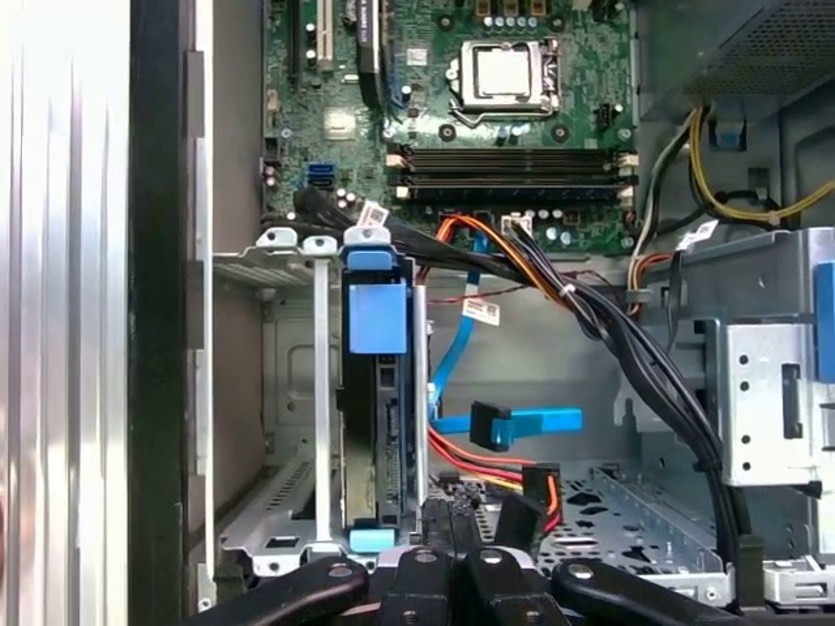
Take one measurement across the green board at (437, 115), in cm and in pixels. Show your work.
Physical size ≈ 24.3 cm
Edges: (265, 115), (632, 115)
Size in the image = 632 - 265 = 367 px
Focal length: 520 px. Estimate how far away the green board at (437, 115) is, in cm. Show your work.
Depth = focal length · physical size / size in the image = 520 · 24.3 / 367 = 34.4 cm
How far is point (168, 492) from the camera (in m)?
0.176
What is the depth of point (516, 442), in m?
0.356
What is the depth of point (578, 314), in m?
0.283
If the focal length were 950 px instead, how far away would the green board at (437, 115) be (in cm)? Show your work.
Depth = focal length · physical size / size in the image = 950 · 24.3 / 367 = 62.9 cm
